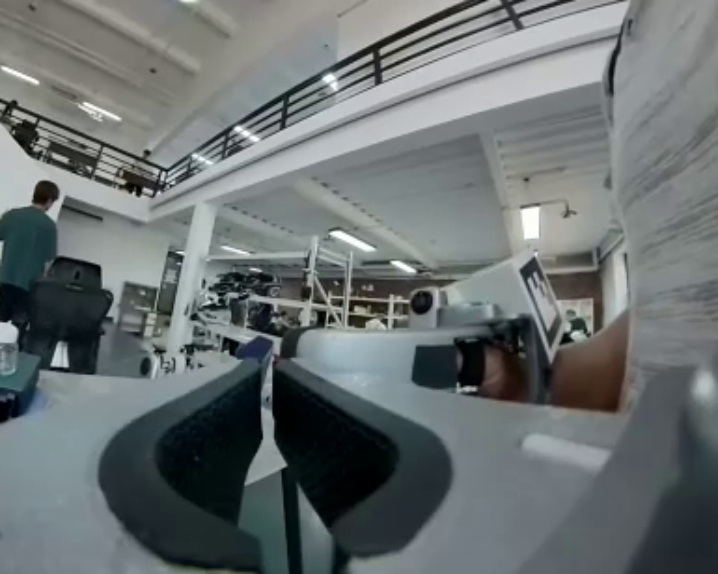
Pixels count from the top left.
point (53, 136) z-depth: 2.61 metres
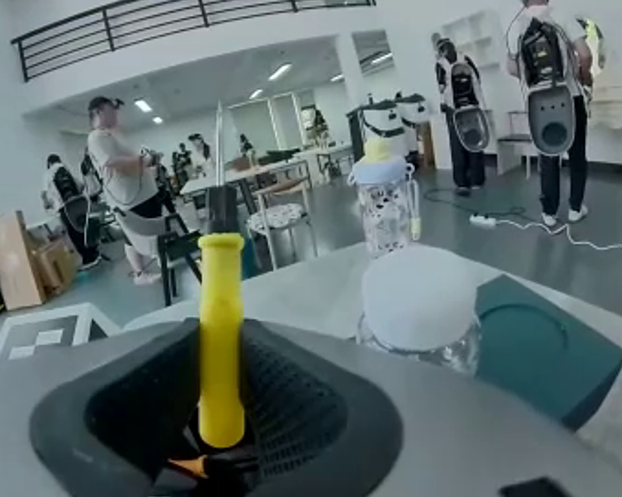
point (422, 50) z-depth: 3.42 metres
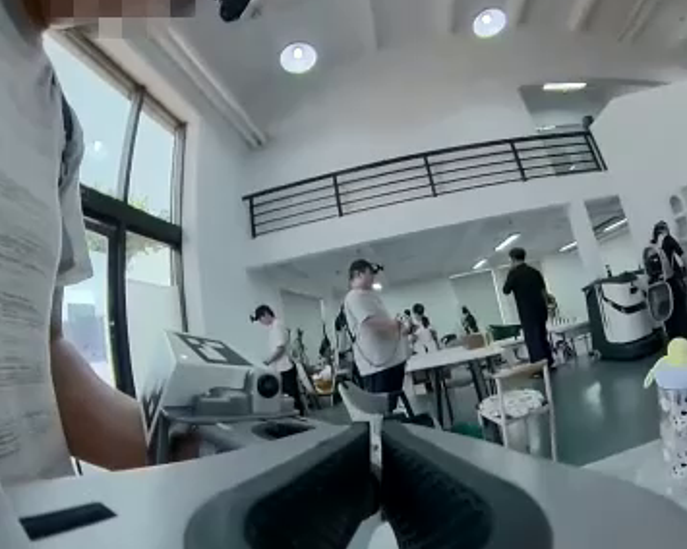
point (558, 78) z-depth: 3.70 metres
